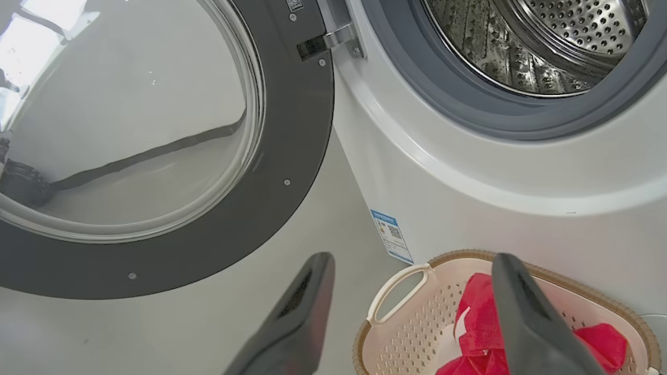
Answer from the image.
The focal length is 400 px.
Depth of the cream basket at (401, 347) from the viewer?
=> about 20.0 in
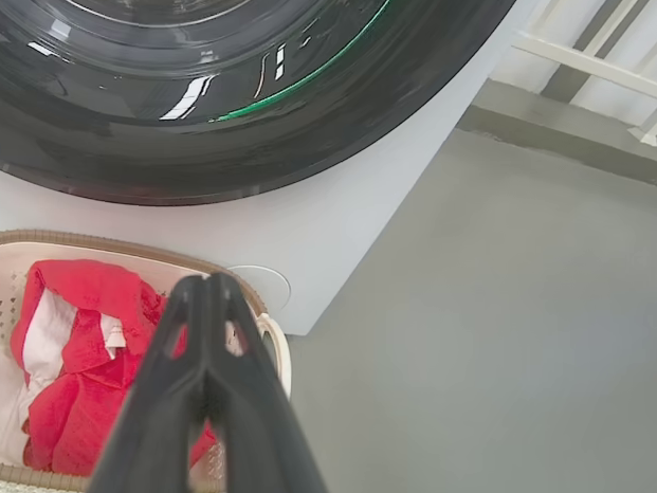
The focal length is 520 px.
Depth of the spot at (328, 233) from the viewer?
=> about 20.2 in
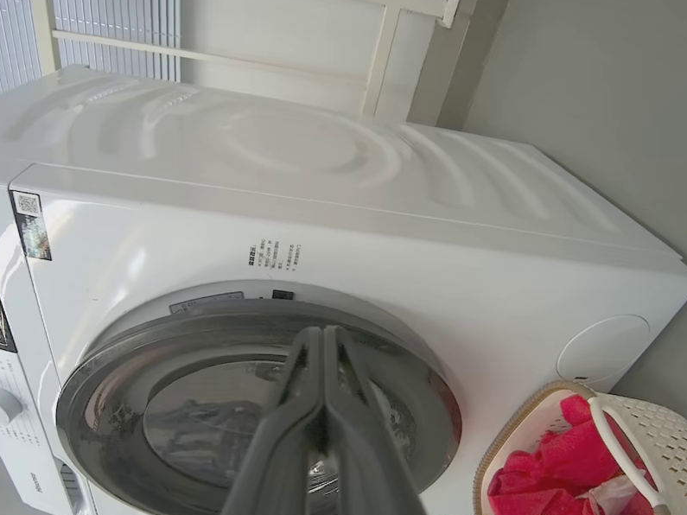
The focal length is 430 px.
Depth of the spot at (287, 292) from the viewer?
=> about 16.8 in
